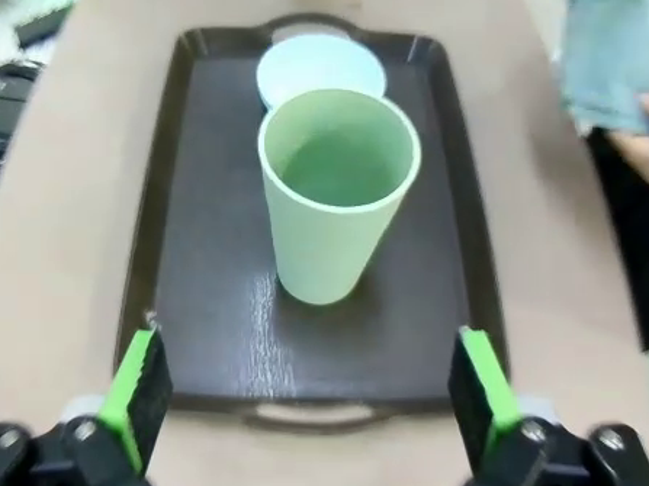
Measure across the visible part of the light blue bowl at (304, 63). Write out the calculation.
Real span ≈ 11.4 cm
Edge pixels: (257, 75), (379, 61)
Apparent span = √((379 − 257)² + (75 − 61)²) = 123 px
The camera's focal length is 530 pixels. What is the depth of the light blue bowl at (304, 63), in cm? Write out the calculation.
Distance from the camera = focal length × real span ÷ apparent span = 530 × 11.4 ÷ 123 = 49.1 cm
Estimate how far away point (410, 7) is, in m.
0.617
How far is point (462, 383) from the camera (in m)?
0.126
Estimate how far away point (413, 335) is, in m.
0.393
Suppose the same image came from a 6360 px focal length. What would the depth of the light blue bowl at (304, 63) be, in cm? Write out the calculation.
Distance from the camera = focal length × real span ÷ apparent span = 6360 × 11.4 ÷ 123 = 589.5 cm
